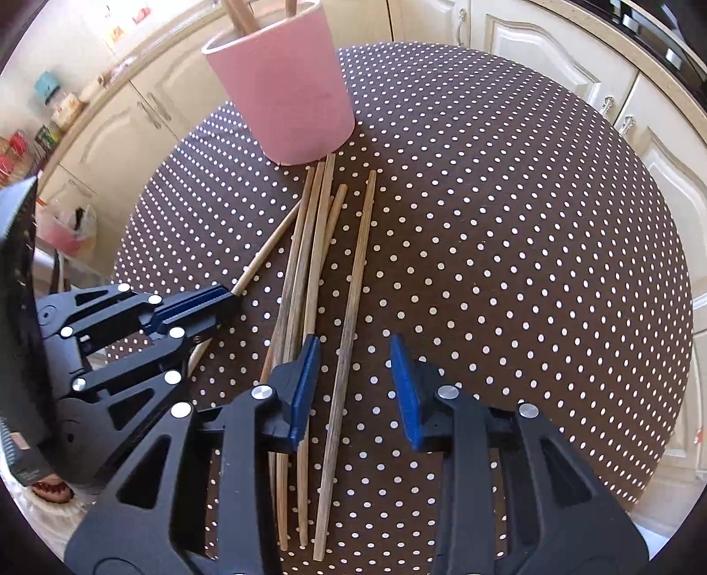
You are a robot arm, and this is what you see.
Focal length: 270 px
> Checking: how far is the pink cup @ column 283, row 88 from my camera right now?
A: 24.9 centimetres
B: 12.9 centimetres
B
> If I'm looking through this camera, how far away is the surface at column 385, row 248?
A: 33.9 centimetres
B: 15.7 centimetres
B
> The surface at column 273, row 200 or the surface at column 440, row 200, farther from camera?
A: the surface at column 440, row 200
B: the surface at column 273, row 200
B
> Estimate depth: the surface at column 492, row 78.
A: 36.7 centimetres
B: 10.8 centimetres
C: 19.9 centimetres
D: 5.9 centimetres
C
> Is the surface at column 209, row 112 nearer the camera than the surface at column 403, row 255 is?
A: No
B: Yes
A
